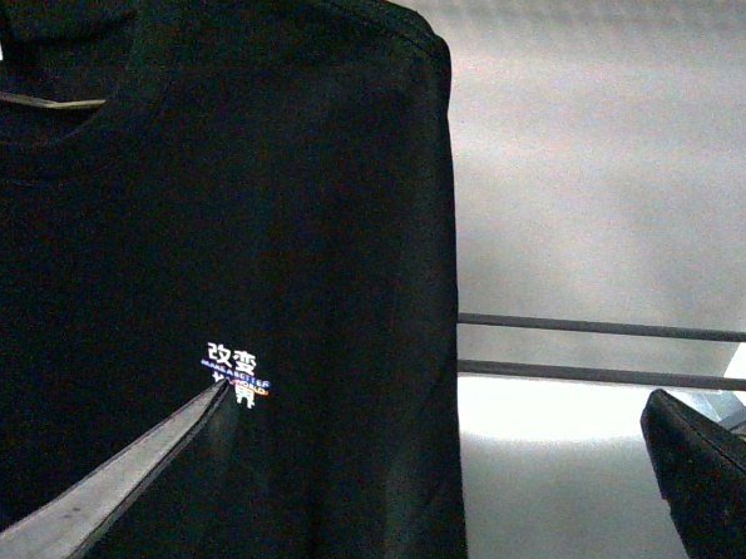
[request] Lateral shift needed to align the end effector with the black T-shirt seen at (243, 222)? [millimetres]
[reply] 76 millimetres to the left
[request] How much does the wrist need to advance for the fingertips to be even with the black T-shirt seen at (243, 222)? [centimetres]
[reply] 13.9 centimetres
